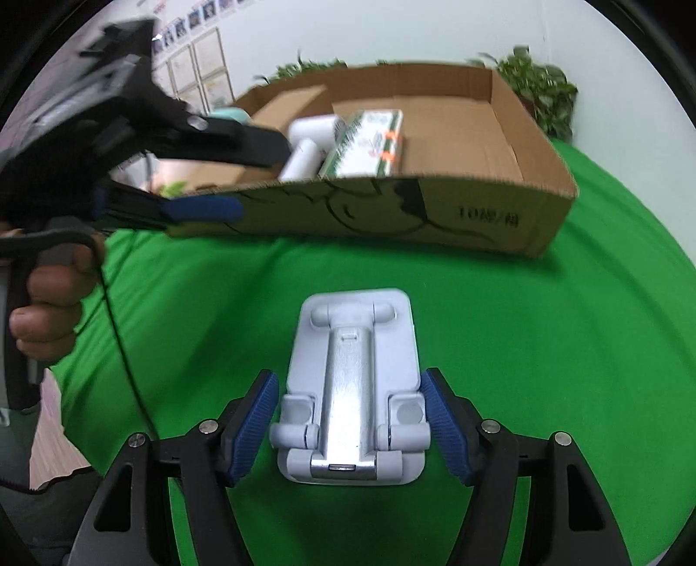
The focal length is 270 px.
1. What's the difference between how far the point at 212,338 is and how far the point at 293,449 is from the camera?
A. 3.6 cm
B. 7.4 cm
B
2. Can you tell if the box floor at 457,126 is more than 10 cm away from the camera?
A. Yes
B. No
A
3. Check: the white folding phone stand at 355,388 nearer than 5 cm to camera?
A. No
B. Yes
A
